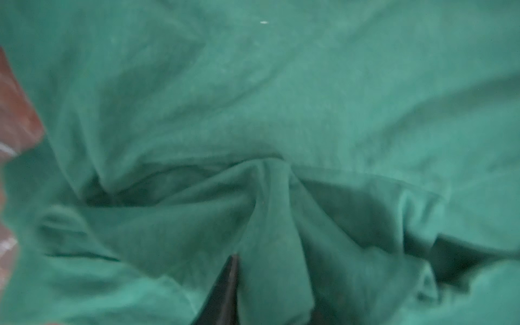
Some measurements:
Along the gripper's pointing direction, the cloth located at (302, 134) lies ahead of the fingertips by 48 mm.
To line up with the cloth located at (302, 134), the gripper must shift right.
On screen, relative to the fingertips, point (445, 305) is lower.
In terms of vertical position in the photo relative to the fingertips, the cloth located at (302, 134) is further up.
